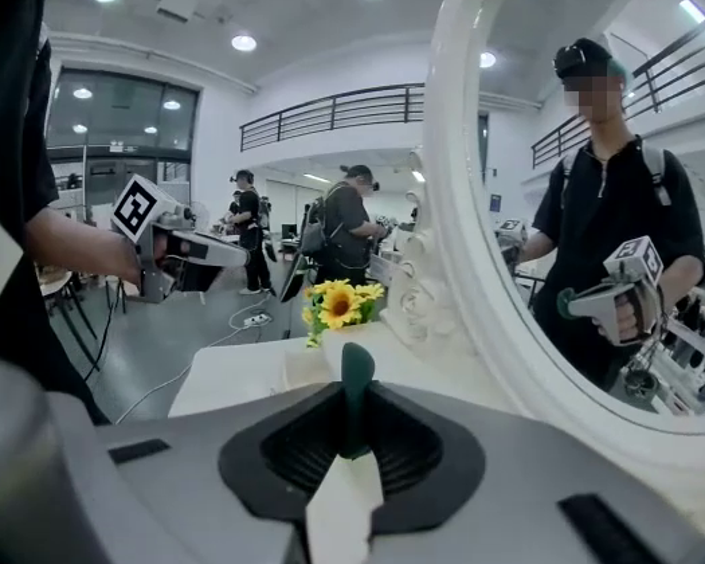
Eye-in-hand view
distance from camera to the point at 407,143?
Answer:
approximately 309.0 centimetres
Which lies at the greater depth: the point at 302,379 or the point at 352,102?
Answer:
the point at 352,102
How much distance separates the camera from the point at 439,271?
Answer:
approximately 26.4 centimetres
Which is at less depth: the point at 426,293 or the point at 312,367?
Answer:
the point at 426,293
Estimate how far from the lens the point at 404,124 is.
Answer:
approximately 301.6 centimetres
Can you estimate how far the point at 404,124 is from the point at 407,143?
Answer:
approximately 37.4 centimetres
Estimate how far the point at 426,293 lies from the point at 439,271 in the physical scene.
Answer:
approximately 3.7 centimetres
